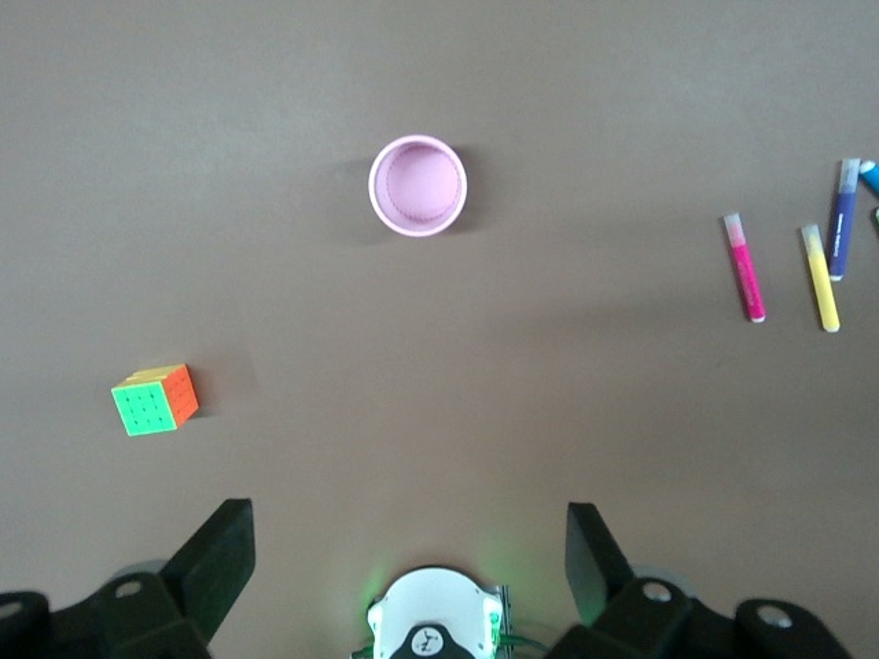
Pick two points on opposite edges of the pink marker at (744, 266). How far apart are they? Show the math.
True size ≈ 12.9 cm
Edge pixels: (731, 214), (758, 321)
Apparent size = sqrt((758 - 731)^2 + (321 - 214)^2) = 110 px
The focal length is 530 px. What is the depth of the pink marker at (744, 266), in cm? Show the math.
Distance = focal length * true size / apparent size = 530 * 12.9 / 110 = 62.2 cm
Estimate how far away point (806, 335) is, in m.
0.623
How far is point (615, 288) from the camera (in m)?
0.609
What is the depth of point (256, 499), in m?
0.696
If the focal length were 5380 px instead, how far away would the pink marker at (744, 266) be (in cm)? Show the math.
Distance = focal length * true size / apparent size = 5380 * 12.9 / 110 = 630.9 cm
